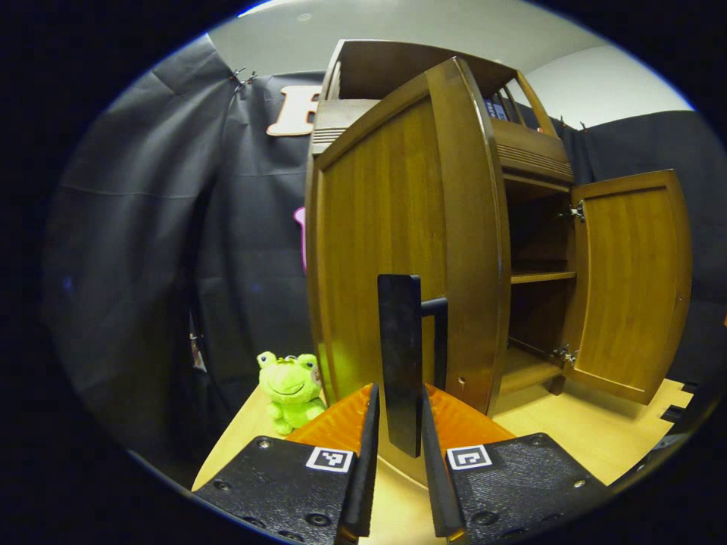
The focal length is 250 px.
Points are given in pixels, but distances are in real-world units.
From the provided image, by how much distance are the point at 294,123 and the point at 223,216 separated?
1.293 ft

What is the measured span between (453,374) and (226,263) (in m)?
0.65

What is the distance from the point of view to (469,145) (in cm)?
10.3

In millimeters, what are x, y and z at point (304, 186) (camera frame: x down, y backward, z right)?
(-279, -647, -178)

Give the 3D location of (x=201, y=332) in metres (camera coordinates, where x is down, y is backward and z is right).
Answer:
(0.174, -0.520, -0.436)

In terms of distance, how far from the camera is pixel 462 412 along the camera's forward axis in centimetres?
8.5

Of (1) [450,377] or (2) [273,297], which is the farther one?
(2) [273,297]

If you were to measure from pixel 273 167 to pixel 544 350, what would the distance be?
0.96m

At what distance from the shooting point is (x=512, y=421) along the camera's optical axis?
338 mm

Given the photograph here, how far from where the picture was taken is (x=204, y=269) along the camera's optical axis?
54.1 cm

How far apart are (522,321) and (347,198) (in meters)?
0.63

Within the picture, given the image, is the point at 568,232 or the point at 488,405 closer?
the point at 488,405

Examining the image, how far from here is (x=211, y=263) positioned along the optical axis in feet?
1.83

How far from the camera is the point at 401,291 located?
0.11 metres

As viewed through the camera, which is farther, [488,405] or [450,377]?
[450,377]

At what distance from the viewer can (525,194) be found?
16.49 inches

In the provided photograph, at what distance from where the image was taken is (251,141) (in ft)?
1.97

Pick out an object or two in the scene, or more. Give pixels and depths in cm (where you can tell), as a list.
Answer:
- shoe cabinet (519, 160): 32.5 cm
- table (595, 439)
